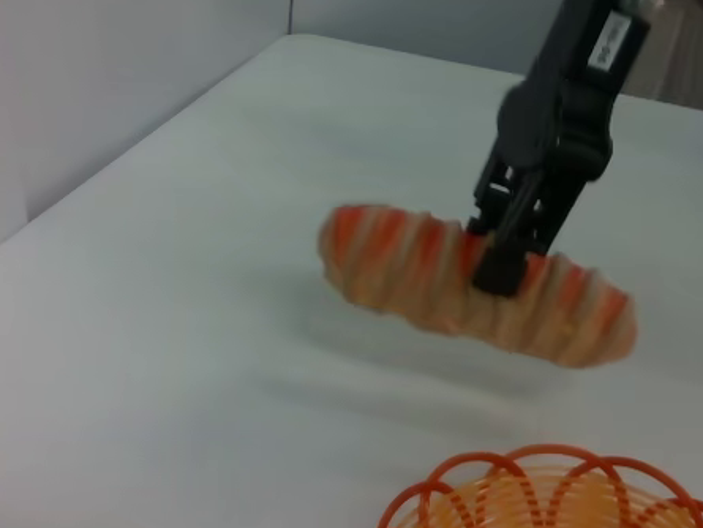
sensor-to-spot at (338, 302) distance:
51.6 cm
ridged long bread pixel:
(476, 285)
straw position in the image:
straw not visible
